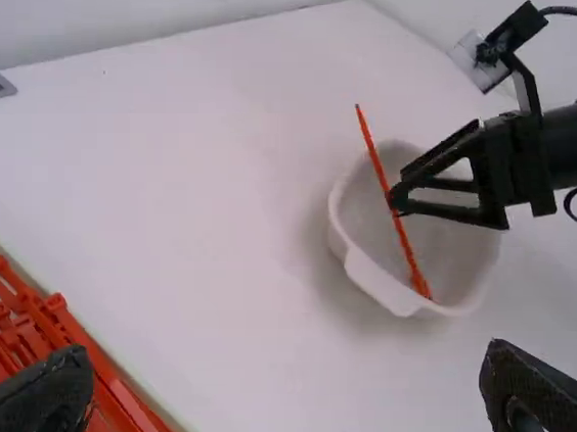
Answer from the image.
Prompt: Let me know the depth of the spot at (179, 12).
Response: 48.0 cm

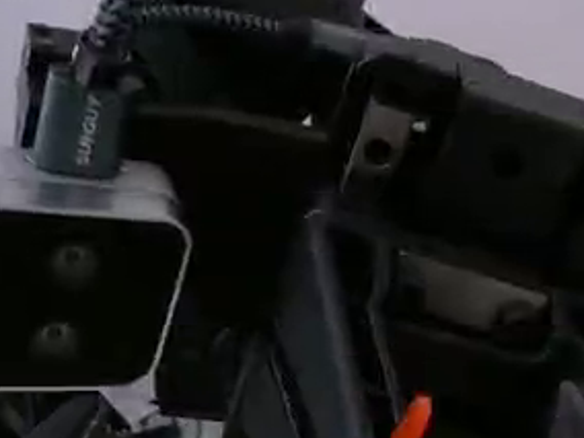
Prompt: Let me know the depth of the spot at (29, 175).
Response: 14.9 cm

